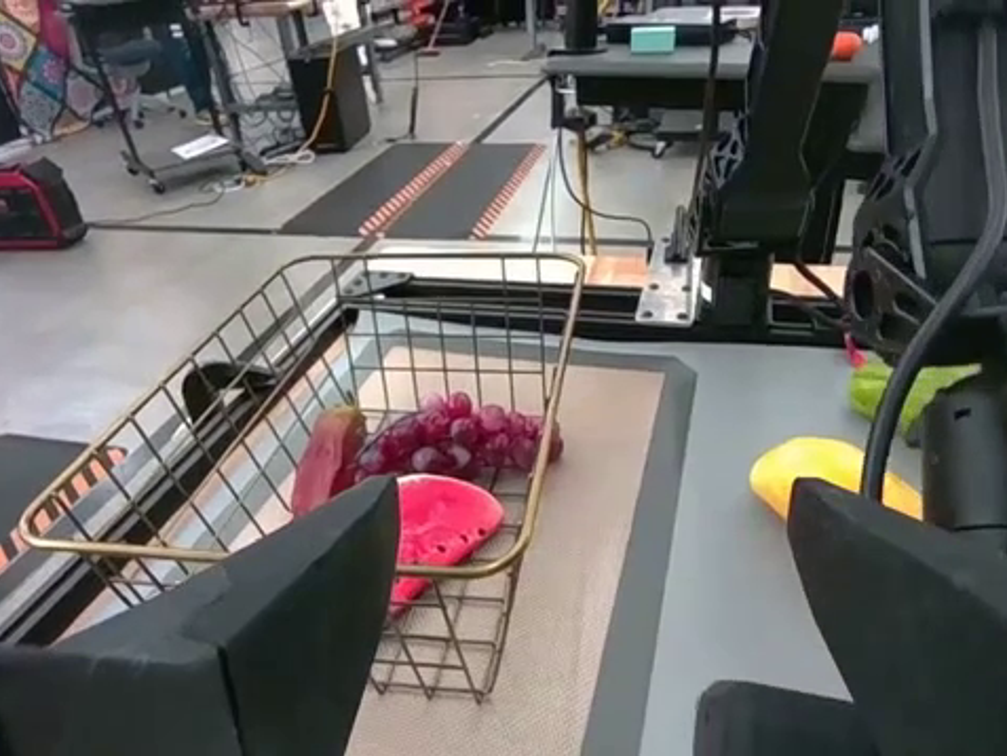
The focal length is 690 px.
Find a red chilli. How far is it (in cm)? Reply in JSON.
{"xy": [324, 457], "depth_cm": 44.1}
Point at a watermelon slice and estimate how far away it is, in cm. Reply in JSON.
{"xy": [435, 520], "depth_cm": 40.9}
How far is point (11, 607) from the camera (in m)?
0.366
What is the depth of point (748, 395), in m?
0.518
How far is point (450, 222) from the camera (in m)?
3.045
